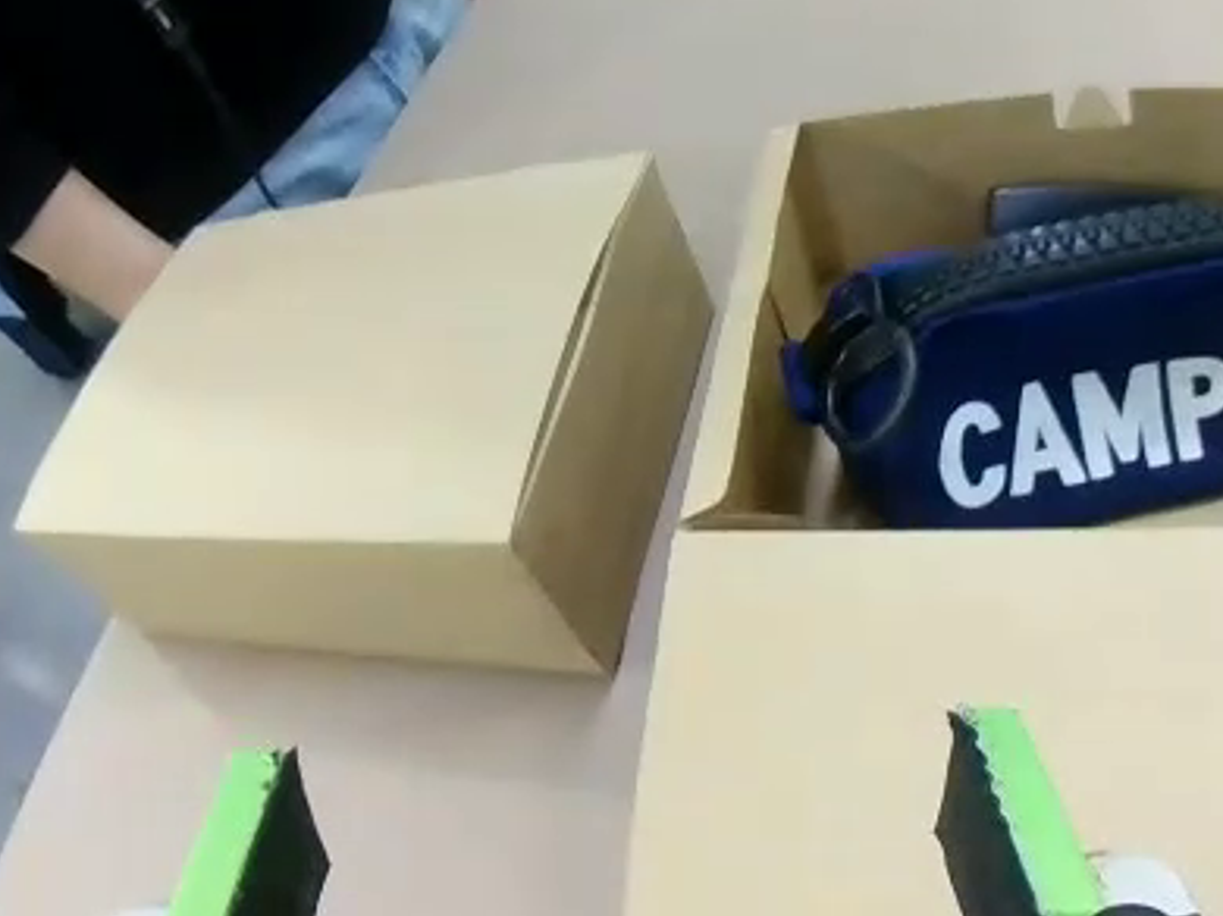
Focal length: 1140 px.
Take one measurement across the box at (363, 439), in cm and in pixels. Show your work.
Actual size ≈ 18.3 cm
Edges: (346, 650), (383, 196)
Apparent size = √((383 − 346)² + (650 − 196)²) = 456 px
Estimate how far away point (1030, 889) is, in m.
0.099
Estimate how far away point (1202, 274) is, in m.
0.307
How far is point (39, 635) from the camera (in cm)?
164.3
